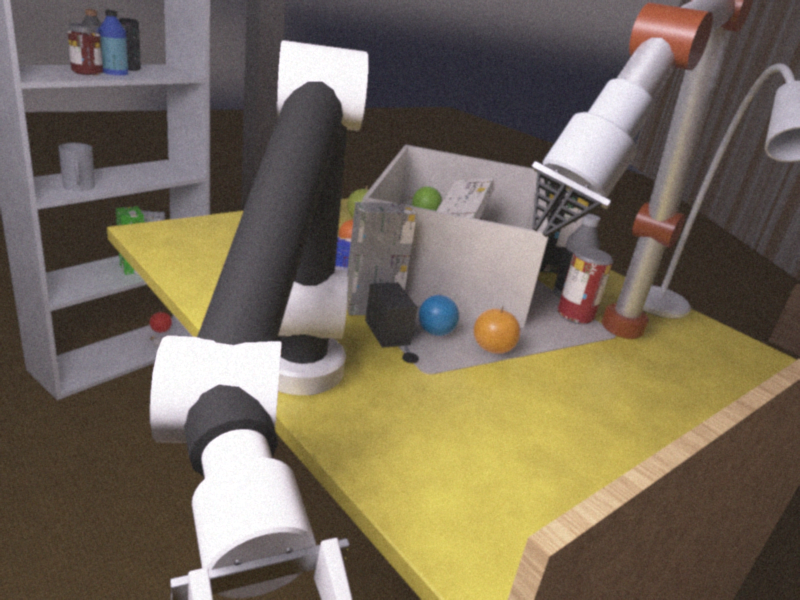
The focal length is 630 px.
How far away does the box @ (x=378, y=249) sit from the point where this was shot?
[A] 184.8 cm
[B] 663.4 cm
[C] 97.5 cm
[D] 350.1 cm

[C]

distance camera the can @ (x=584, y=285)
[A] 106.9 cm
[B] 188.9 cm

[A]

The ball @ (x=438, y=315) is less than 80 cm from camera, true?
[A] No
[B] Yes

[A]

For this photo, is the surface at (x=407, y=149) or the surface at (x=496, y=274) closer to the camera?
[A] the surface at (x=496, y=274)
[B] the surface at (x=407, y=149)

[A]

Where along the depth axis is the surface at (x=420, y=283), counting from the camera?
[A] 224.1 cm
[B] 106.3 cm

[B]

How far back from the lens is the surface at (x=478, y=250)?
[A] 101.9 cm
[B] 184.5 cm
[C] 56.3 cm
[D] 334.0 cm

[A]

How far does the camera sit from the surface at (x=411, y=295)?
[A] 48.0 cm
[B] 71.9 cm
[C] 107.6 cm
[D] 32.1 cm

[C]

